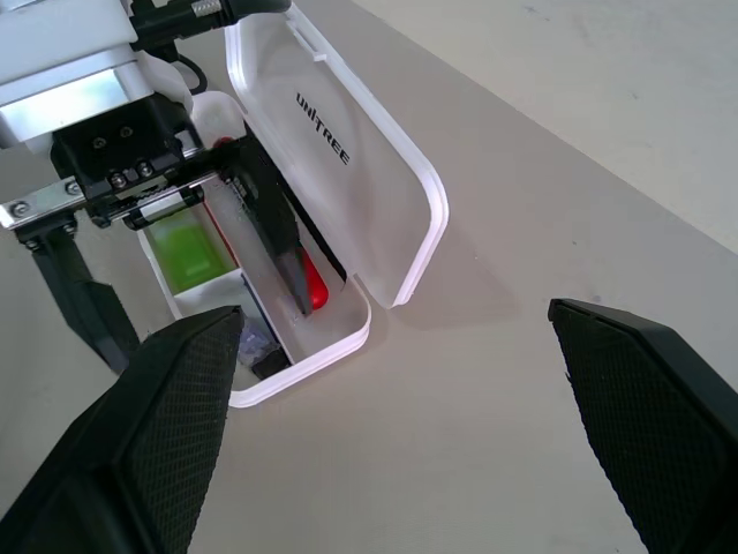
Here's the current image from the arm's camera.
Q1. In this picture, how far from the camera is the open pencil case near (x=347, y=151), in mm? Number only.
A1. 205

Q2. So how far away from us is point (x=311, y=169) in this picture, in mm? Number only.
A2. 248

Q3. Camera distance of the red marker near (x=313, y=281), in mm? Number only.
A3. 234

